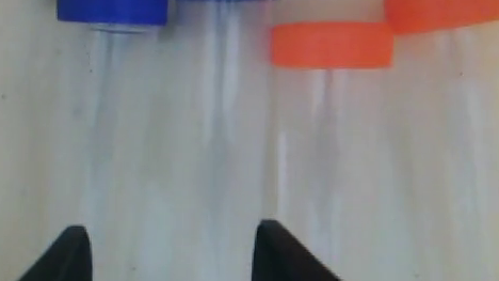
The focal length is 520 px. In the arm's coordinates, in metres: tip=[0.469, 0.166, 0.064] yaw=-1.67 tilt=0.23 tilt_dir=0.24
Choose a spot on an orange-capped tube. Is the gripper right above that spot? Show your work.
Orange-capped tube: at (319, 45)
Spot straight below the gripper: (182, 189)
Offset right in the image ≈ 0.041 m
Offset up in the image ≈ 0.050 m
Image right, in the arm's axes = (cos(yaw), sin(yaw)) = (cos(-1.67), sin(-1.67)) = (-0.099, -0.995)
Image up, in the arm's axes = (-sin(yaw), cos(yaw)) = (0.995, -0.099)
Move = offset right × image right + offset up × image up = 0.041 × (-0.099, -0.995) + 0.050 × (0.995, -0.099) = (0.046, -0.046) m
Goal = tip + move = (0.469, 0.166) + (0.046, -0.046) = (0.515, 0.120) m
Distance to move = √(0.046² + (-0.046)²) = 0.065 m
Lined up (within 0.02 m)? 0.065 ≥ 0.02, so no
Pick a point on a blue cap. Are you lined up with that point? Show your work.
Blue cap: at (111, 0)
Spot straight below the gripper: (182, 189)
Offset right in the image ≈ -0.020 m
Offset up in the image ≈ 0.061 m
Image right, in the arm's axes = (cos(yaw), sin(yaw)) = (cos(-1.67), sin(-1.67)) = (-0.099, -0.995)
Image up, in the arm's axes = (-sin(yaw), cos(yaw)) = (0.995, -0.099)
Move = offset right × image right + offset up × image up = -0.020 × (-0.099, -0.995) + 0.061 × (0.995, -0.099) = (0.063, 0.014) m
Goal = tip + move = (0.469, 0.166) + (0.063, 0.014) = (0.532, 0.180) m
Distance to move = √(0.063² + 0.014²) = 0.065 m
Lined up (within 0.02 m)? 0.065 ≥ 0.02, so no
